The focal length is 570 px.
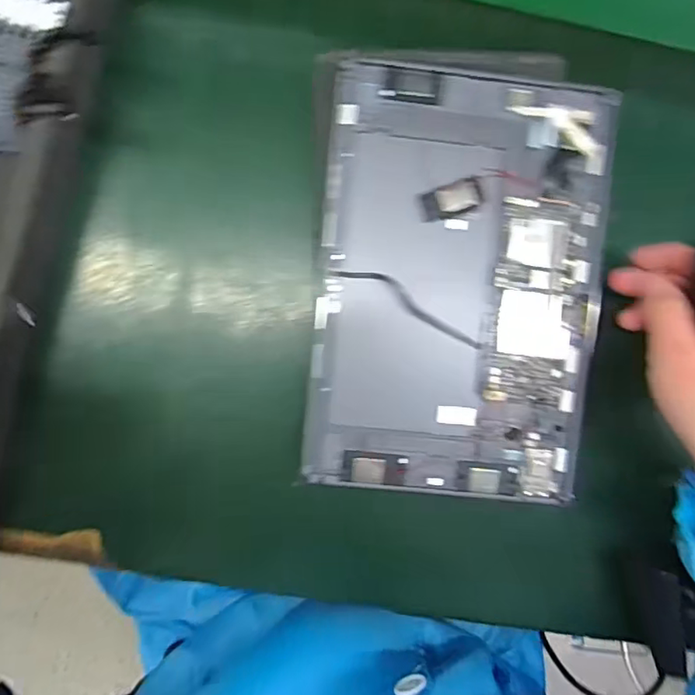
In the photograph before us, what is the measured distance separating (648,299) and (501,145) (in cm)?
12.5

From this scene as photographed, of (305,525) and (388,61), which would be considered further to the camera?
(305,525)

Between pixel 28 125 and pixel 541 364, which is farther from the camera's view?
pixel 541 364

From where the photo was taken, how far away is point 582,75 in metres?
0.369

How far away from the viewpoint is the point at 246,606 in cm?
41.2

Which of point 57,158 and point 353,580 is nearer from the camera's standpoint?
point 57,158

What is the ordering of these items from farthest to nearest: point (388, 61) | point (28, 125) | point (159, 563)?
point (159, 563) → point (388, 61) → point (28, 125)

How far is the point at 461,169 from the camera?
347mm

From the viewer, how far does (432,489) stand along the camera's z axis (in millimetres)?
358

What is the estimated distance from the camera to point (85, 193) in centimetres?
35.6

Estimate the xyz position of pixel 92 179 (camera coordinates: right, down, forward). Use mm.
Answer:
(-157, -104, 354)

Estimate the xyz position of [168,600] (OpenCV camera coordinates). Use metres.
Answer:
(-0.137, 0.194, 0.440)

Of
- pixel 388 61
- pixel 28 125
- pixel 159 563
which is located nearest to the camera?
pixel 28 125

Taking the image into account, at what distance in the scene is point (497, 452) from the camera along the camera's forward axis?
0.358 meters

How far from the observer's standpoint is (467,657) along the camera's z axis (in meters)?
0.392

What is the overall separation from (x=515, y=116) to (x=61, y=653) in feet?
3.735

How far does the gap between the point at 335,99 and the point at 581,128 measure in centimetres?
15.0

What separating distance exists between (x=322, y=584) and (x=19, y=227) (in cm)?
37.2

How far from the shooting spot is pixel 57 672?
1011 mm

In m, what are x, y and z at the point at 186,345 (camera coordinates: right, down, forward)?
(-0.102, -0.001, 0.363)

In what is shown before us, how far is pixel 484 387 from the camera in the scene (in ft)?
1.167

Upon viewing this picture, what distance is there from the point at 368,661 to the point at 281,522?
15.7 cm

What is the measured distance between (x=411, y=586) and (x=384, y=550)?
0.037 meters
